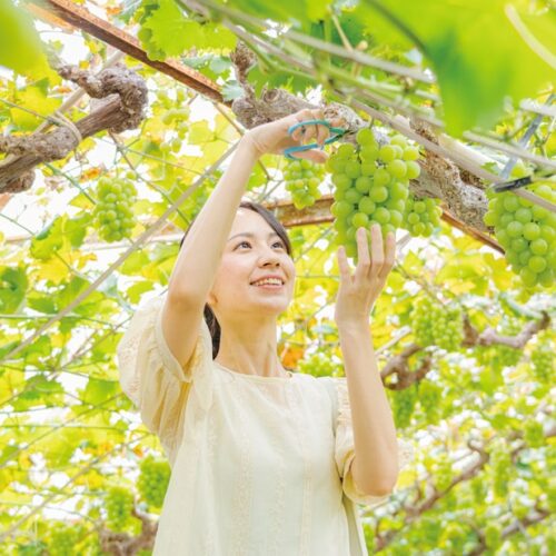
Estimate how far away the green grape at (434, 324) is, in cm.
366.0
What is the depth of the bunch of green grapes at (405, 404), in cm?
435.5
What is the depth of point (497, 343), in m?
4.164
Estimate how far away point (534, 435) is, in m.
5.047
